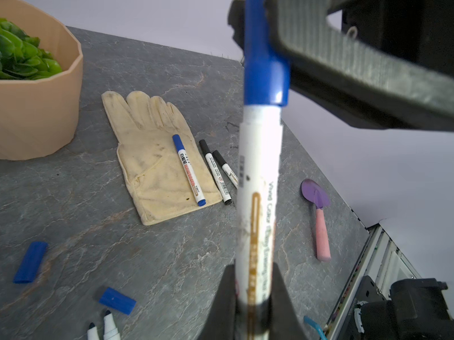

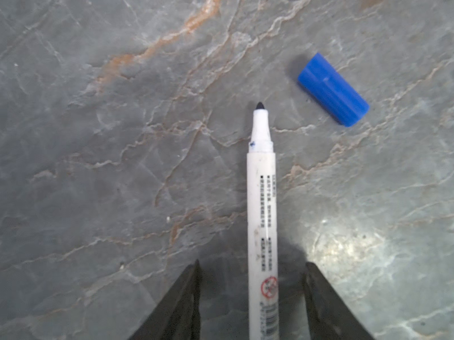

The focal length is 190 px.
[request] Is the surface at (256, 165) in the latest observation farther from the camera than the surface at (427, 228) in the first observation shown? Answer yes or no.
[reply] No.
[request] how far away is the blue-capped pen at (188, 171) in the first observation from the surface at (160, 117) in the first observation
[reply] 12.4 cm.
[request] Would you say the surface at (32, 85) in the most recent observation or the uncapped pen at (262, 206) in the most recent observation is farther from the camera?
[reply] The surface at (32, 85) in the most recent observation.
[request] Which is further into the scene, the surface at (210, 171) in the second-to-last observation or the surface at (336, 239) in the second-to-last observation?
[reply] The surface at (336, 239) in the second-to-last observation.
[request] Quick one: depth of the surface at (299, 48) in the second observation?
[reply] 9.4 cm.
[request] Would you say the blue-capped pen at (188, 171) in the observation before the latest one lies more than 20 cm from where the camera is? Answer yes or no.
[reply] Yes.
